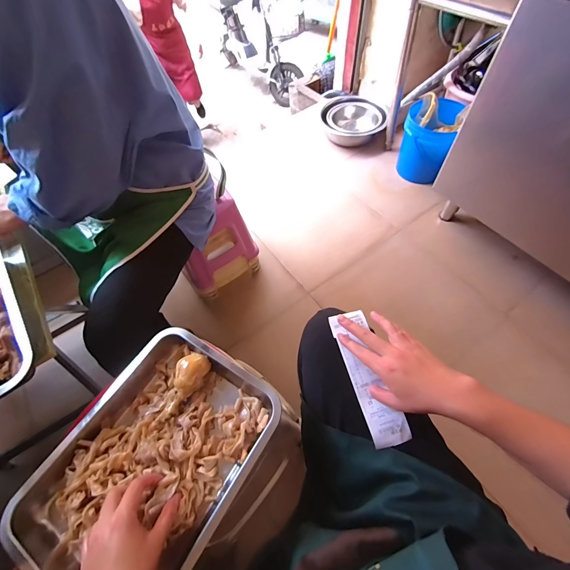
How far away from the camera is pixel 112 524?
0.346 metres

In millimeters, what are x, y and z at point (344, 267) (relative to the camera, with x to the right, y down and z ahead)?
(249, -75, 1221)

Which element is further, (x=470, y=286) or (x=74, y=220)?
(x=470, y=286)

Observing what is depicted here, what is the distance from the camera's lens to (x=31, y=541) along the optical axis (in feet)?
1.295

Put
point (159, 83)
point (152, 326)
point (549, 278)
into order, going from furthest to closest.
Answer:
1. point (549, 278)
2. point (152, 326)
3. point (159, 83)

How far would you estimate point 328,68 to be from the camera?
81.42 inches

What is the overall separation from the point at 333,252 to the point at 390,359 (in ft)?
2.807

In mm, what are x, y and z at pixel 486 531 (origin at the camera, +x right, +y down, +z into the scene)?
(242, 296, 351)

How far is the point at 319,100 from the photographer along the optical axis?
74.70 inches

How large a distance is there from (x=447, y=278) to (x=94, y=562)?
1243 mm

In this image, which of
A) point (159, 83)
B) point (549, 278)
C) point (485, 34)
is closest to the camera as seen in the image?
point (159, 83)

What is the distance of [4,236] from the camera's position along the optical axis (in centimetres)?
60.4

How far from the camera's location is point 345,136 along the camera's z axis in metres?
1.610

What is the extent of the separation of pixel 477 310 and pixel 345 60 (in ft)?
5.121

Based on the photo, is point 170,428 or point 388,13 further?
point 388,13

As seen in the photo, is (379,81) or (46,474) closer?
(46,474)

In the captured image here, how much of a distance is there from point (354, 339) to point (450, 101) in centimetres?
142.4

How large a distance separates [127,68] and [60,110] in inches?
4.99

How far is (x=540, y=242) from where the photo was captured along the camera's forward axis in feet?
4.502

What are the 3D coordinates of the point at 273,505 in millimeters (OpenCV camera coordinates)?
(-34, 645, 857)

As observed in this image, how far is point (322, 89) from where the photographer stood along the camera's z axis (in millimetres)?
2112

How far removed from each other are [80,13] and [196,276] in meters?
0.759

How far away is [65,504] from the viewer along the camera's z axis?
1.396 feet
